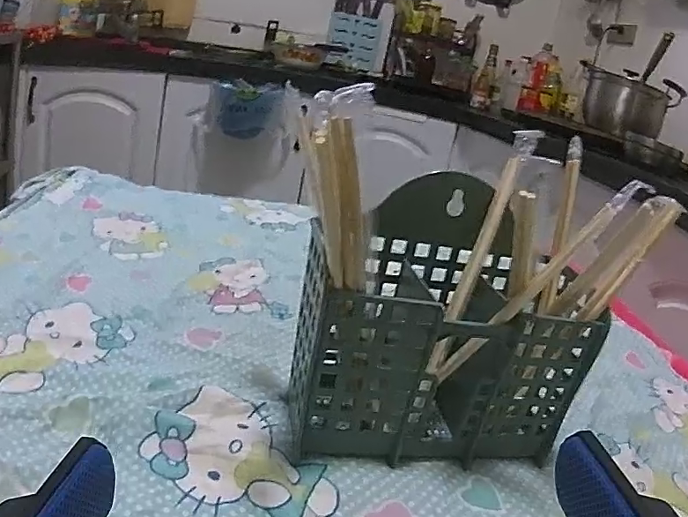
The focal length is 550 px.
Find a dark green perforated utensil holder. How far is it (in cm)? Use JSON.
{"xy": [364, 395], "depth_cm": 28.9}
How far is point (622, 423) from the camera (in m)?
0.388
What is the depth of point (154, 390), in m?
0.323
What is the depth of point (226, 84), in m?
1.236
